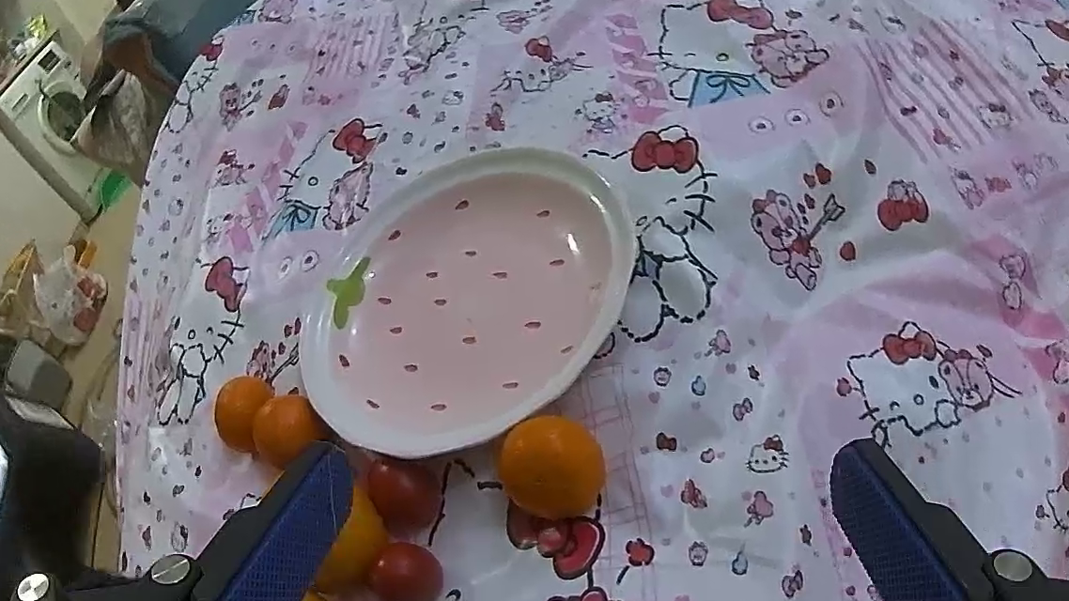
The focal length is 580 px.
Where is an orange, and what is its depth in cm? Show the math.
Pixel: (550, 468)
Opposite edges: (498, 473), (603, 460)
Size in pixels = √((603 − 498)² + (473 − 460)²) = 106 px
Real size ≈ 4.2 cm
Distance from the camera = focal length × real size / size in pixels = 580 × 4.2 / 106 = 23.0 cm
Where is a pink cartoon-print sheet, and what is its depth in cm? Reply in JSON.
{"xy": [979, 192], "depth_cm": 24.7}
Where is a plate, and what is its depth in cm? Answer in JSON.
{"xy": [467, 302], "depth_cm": 32.3}
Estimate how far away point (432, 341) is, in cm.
31.3
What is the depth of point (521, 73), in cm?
41.7
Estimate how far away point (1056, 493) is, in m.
0.157
